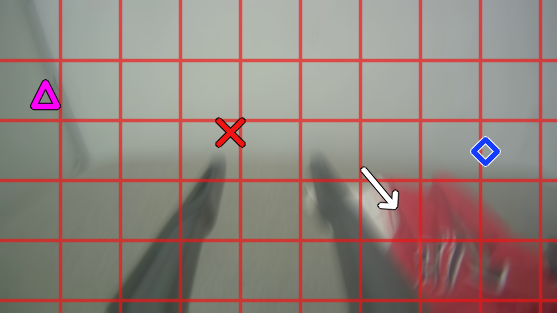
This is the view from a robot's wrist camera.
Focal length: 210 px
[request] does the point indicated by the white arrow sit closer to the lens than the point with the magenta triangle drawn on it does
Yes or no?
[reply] yes
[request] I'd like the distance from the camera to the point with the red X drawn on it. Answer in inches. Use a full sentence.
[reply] Seen from the camera, the point with the red X drawn on it lies at a depth of 23.7 inches.
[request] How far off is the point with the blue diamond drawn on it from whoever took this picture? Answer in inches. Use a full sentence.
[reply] From the viewpoint of this photo, the point with the blue diamond drawn on it is 25.7 inches away.
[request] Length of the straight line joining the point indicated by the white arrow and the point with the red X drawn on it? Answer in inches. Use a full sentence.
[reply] Measured point to point, the point indicated by the white arrow and the point with the red X drawn on it are 17.5 inches apart.
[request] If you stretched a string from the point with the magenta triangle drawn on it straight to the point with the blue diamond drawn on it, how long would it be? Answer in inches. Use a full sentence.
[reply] Between the point with the magenta triangle drawn on it and the point with the blue diamond drawn on it, the distance is 49.5 inches.
